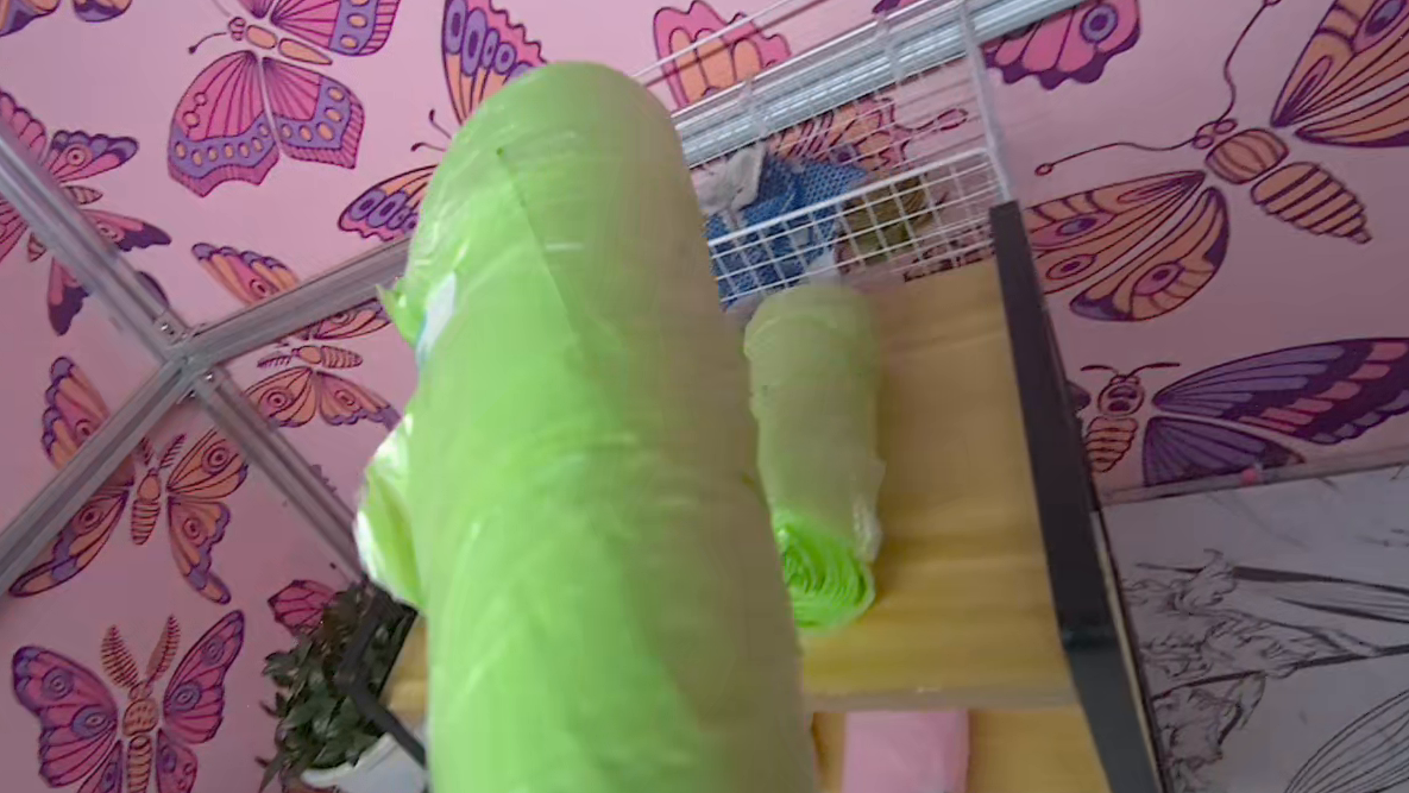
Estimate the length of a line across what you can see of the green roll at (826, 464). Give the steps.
Actual span ≈ 13.3 cm
Edge pixels: (804, 285), (846, 622)
Span in the image = √((846 - 804)² + (622 - 285)²) = 340 px
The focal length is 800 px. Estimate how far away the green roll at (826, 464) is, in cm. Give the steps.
Distance from the camera = focal length · actual span / span in the image = 800 · 13.3 / 340 = 31.3 cm
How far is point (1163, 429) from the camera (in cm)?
61.7
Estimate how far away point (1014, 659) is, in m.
0.231
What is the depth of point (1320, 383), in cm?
56.5
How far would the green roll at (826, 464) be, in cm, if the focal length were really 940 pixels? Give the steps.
Distance from the camera = focal length · actual span / span in the image = 940 · 13.3 / 340 = 36.8 cm
